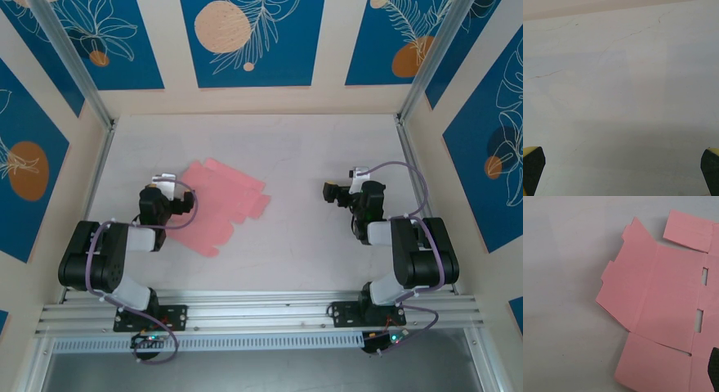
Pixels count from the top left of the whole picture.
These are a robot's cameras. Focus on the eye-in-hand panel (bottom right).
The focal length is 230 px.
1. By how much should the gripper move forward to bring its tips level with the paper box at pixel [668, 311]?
about 78 millimeters
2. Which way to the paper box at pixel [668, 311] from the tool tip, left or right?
right
